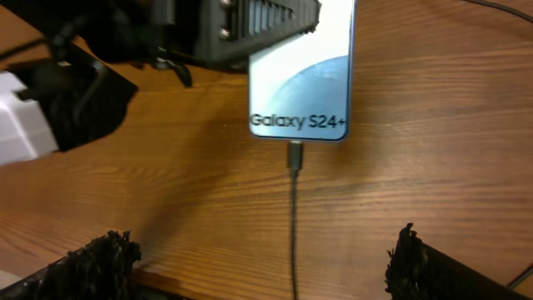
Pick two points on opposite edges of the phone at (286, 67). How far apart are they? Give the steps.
True size ≈ 7.2 cm
Edge pixels: (249, 66), (351, 71)
Size in pixels = √((351 − 249)² + (71 − 66)²) = 102 px
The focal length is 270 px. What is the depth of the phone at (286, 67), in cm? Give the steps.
Distance = focal length × true size ÷ size in pixels = 270 × 7.2 ÷ 102 = 19.1 cm
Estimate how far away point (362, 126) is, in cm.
37.0
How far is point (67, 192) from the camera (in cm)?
61.6
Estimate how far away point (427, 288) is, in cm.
7.8
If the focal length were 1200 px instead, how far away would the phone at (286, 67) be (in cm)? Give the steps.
Distance = focal length × true size ÷ size in pixels = 1200 × 7.2 ÷ 102 = 84.7 cm
